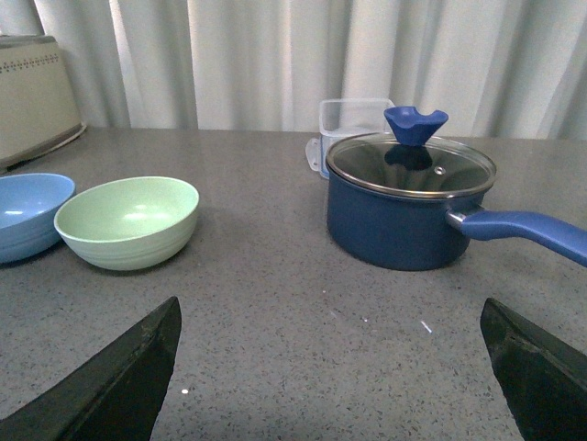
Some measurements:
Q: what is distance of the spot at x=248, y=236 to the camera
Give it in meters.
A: Close to 0.418 m.
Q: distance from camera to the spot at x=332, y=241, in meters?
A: About 0.409 m from the camera.
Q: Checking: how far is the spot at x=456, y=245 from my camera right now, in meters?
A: Roughly 0.351 m.
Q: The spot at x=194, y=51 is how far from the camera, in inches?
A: About 27.7 in from the camera.
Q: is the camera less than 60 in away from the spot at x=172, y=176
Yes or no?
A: yes
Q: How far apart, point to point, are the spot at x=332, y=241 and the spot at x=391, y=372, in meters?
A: I'd say 0.173 m.
